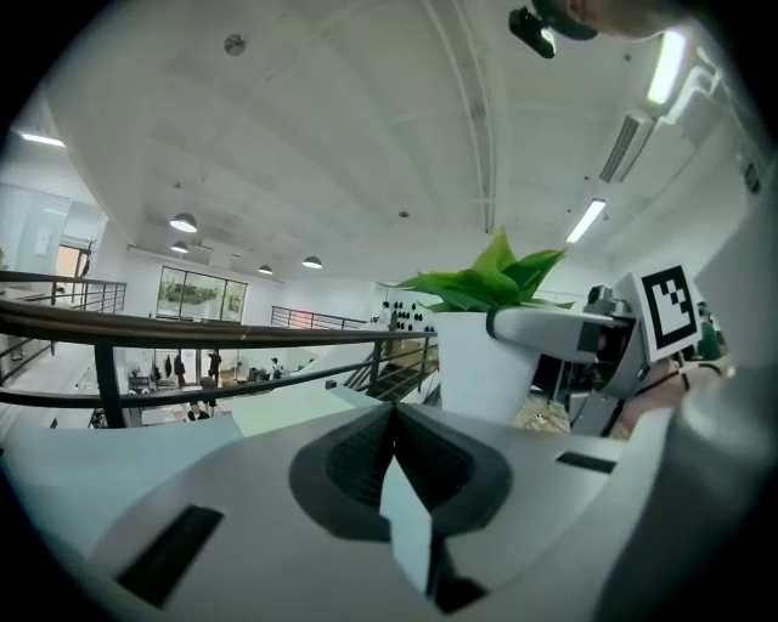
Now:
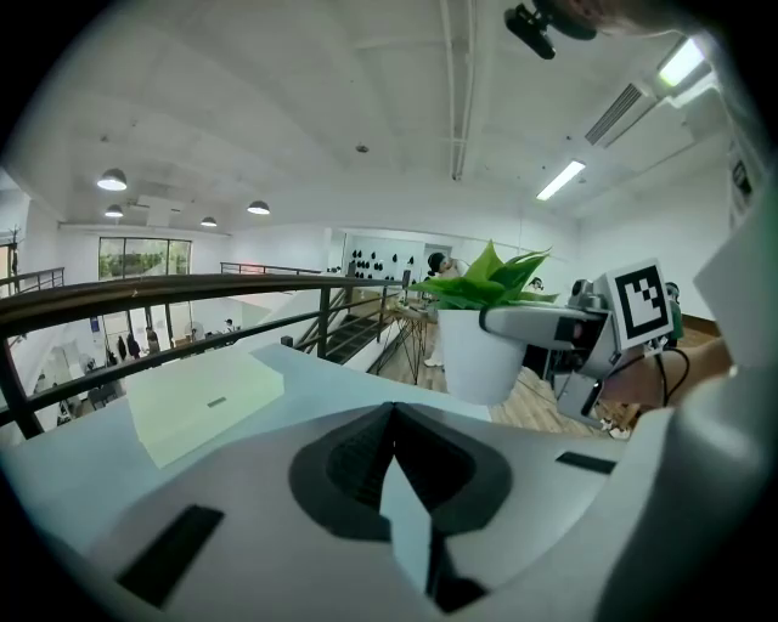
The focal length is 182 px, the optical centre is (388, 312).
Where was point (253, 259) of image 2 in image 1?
[302, 306]
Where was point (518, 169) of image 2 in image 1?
[545, 216]
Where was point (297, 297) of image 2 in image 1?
[344, 346]
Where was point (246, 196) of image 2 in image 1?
[300, 250]
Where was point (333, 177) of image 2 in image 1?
[377, 237]
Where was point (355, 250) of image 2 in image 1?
[396, 302]
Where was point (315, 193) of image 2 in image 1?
[361, 251]
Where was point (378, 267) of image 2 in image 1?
[418, 318]
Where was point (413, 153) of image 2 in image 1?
[448, 213]
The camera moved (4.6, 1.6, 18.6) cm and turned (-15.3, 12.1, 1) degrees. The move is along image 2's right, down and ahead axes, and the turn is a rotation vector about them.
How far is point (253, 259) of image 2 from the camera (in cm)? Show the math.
In image 1: (302, 306)
Lens distortion: too large to triangulate
Depth ~ 503.2 cm
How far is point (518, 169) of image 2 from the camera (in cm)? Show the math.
In image 1: (545, 216)
Lens distortion: too large to triangulate
Depth ~ 231.0 cm
